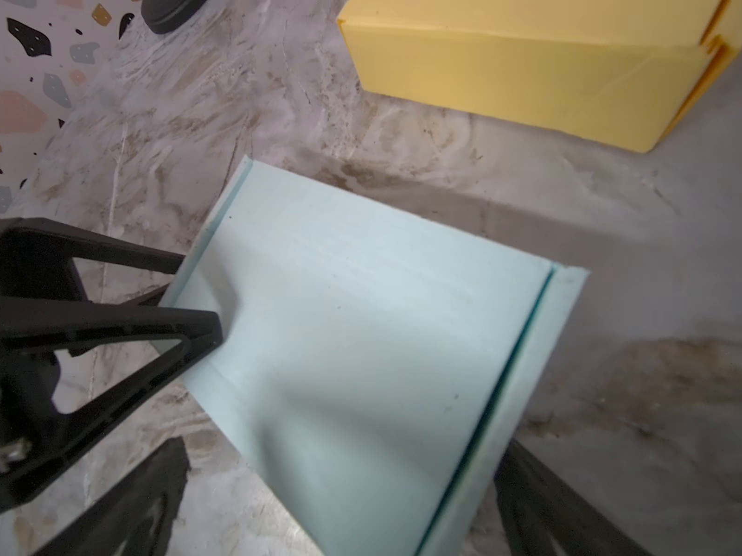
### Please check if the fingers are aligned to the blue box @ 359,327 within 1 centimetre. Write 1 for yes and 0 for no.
0

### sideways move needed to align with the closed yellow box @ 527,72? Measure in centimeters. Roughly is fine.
8 centimetres to the right

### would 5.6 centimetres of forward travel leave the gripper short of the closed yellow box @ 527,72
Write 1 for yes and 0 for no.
1

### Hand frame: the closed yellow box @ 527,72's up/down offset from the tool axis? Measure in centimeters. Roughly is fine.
10 centimetres up

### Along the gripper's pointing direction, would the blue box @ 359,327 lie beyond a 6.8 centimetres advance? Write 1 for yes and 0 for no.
0

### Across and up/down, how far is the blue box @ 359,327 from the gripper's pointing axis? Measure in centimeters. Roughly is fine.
1 centimetre to the right; 2 centimetres up

